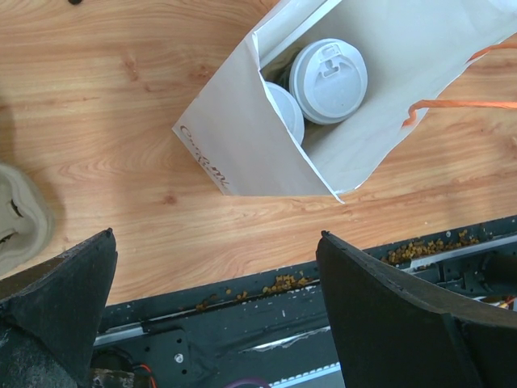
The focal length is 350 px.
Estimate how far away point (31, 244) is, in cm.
33.6
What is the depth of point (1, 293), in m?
0.080
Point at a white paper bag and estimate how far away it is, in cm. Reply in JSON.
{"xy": [416, 36], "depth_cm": 33.0}
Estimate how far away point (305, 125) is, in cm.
42.6
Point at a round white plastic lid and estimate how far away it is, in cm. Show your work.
Location: (328, 74)
Edge pixels: (296, 99), (362, 60)
Apparent span = √((362 − 296)² + (99 − 60)²) = 77 px
Physical span ≈ 8.3 cm
Distance from the camera = focal length × physical span / apparent span = 350 × 8.3 / 77 = 37.7 cm
